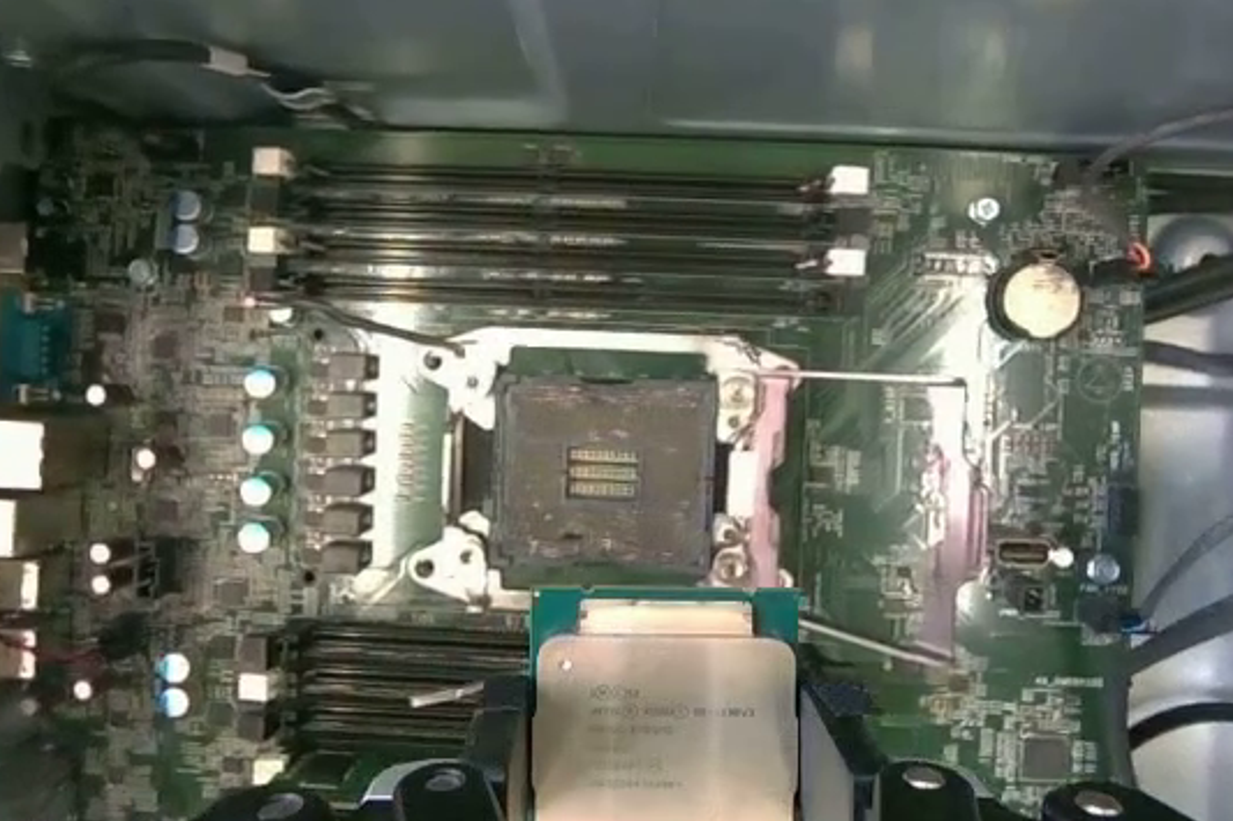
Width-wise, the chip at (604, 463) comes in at 0.058 m.
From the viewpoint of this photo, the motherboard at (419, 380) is 0.249 m away.
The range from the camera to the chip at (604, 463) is 0.245 m.
